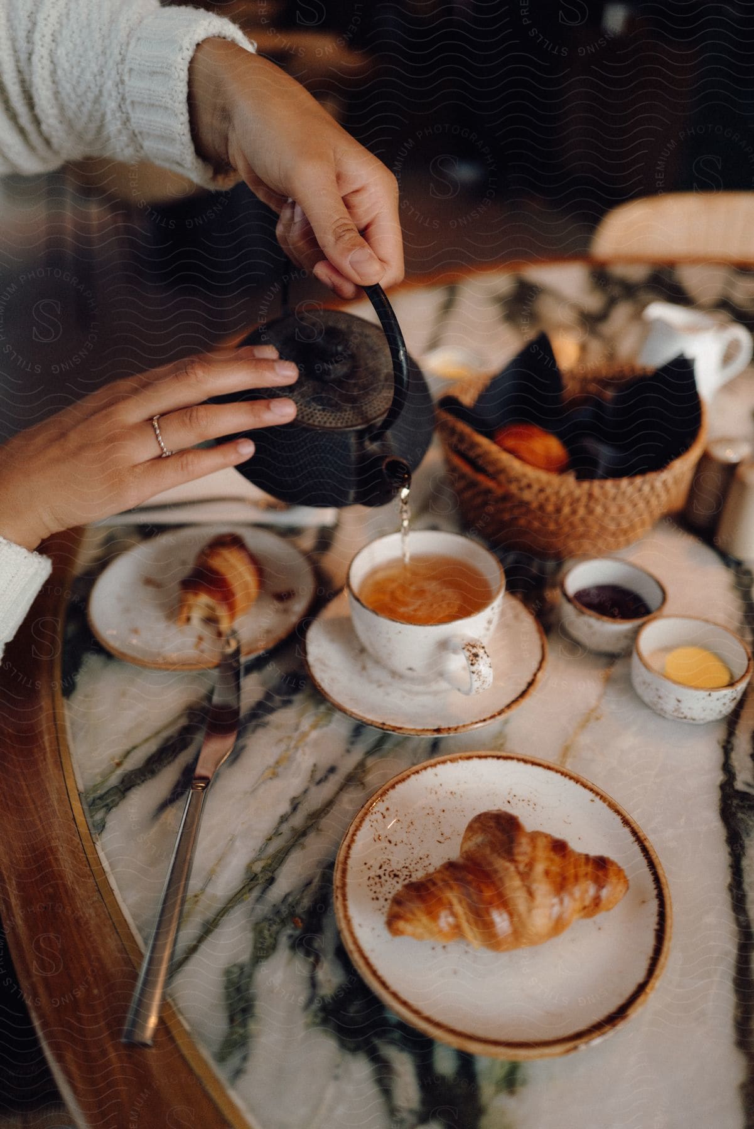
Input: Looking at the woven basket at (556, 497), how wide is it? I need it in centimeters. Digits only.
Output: 17.9
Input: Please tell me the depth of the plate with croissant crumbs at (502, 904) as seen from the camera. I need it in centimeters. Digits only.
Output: 44.7
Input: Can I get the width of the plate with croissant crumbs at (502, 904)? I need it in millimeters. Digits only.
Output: 182
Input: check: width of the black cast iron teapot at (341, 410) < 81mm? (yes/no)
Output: No
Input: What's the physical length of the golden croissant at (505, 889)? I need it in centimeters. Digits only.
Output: 12.4
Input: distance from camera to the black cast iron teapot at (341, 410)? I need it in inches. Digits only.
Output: 21.6
